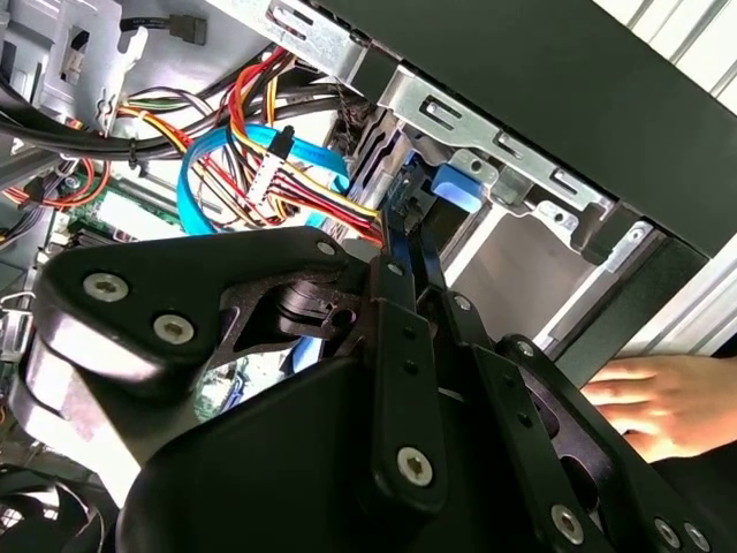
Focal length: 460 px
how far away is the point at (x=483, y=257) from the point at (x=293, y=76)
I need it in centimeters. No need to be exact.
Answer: 15
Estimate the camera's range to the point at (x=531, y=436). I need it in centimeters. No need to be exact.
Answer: 8
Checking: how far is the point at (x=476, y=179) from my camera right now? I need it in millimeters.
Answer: 149
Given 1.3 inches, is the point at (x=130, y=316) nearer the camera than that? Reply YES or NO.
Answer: NO
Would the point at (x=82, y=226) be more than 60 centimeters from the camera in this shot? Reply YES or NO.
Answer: NO
